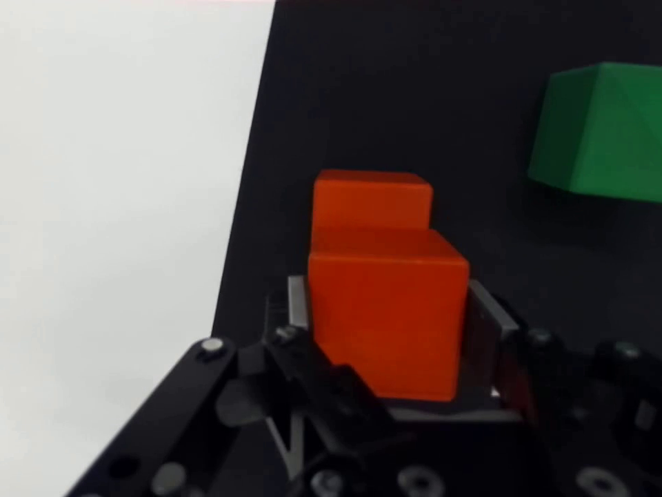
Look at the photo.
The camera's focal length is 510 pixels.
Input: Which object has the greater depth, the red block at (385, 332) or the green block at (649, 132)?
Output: the green block
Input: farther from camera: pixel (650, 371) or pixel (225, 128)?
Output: pixel (225, 128)
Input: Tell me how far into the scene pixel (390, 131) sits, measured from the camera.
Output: 26.2 cm
